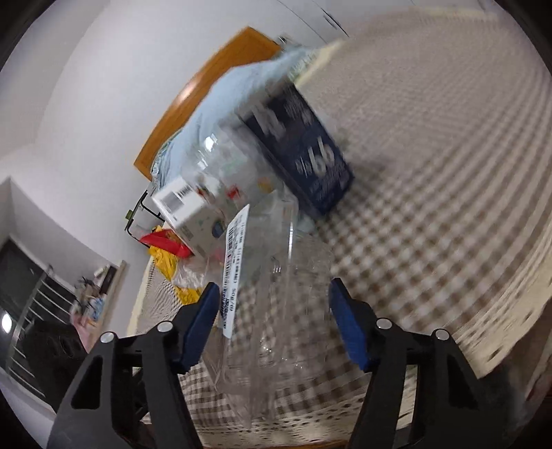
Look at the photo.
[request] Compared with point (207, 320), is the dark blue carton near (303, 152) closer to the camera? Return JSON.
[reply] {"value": false}
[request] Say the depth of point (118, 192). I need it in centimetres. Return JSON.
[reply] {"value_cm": 192.5}
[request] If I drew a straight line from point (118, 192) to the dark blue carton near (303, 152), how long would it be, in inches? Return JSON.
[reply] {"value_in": 99.9}
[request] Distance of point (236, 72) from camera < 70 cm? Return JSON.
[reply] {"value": false}
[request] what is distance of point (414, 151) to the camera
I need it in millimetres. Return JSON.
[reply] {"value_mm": 163}
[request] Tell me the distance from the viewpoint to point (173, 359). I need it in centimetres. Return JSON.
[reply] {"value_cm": 6.1}
